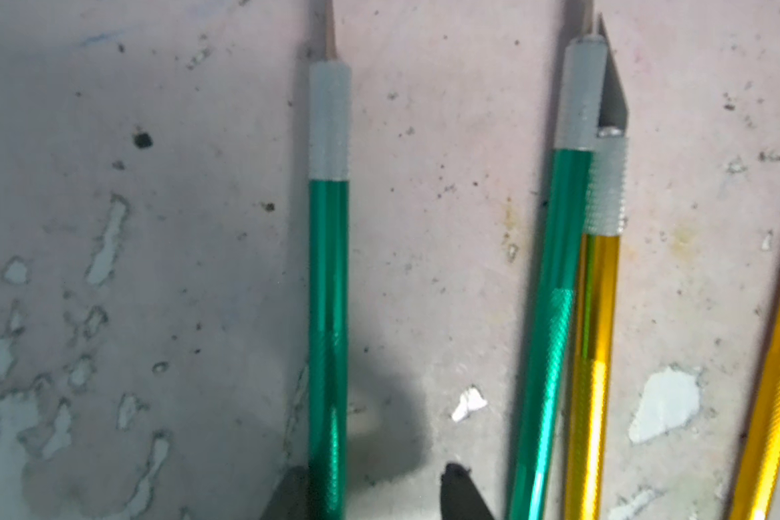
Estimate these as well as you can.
Tell me the horizontal and vertical moves to align the end effector with the green carving knife at [327, 309]. (Unit: millimetres) Answer in a sentence.
Depth aside, aligning with the green carving knife at [327, 309] needs a move of 10 millimetres left and 33 millimetres up.

If we only count the gripper's forward direction, how far is the green carving knife at [327, 309] from the fingertips (millimetres)? Answer in a sentence.
The fingertips would draw even with the green carving knife at [327, 309] after a forward move of 9 millimetres.

